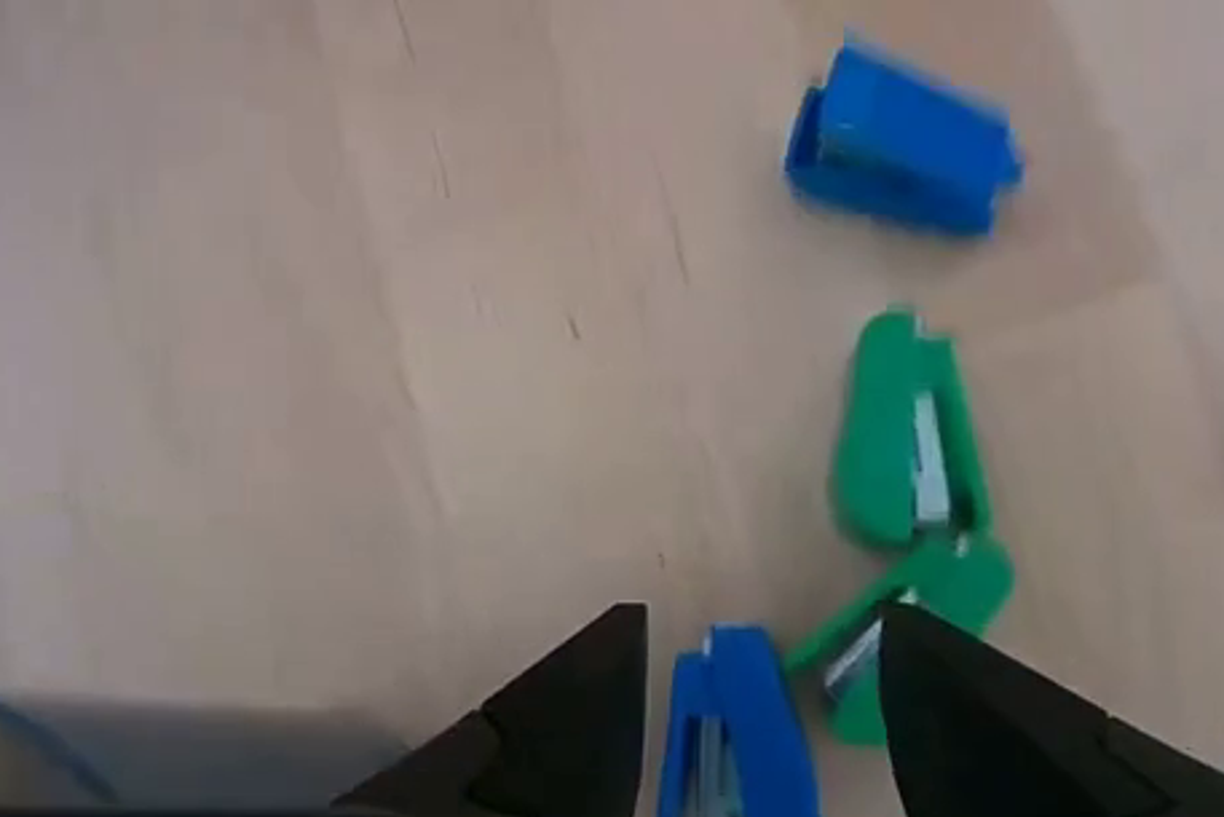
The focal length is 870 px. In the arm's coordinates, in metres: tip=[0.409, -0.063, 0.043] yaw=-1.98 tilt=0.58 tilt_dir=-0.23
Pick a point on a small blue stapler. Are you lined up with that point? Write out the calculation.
Small blue stapler: pixel (737, 751)
Where the gripper would land: (766, 651)
Error right in the image ≈ -0.005 m
Error up in the image ≈ -0.015 m
Image right, in the arm's axes = (cos(yaw), sin(yaw)) = (cos(-1.98), sin(-1.98)) = (-0.398, -0.917)
Image up, in the arm's axes = (-sin(yaw), cos(yaw)) = (0.917, -0.398)
Move = error right · image right + error up · image up = -0.005 · (-0.398, -0.917) + (-0.015) · (0.917, -0.398) = (-0.012, 0.011) m
Target = tip + move = (0.409, -0.063) + (-0.012, 0.011) = (0.397, -0.052) m
Length of the move = √((-0.012)² + 0.011²) = 0.016 m
Lined up (within 0.02 m)? 0.016 < 0.02, so yes
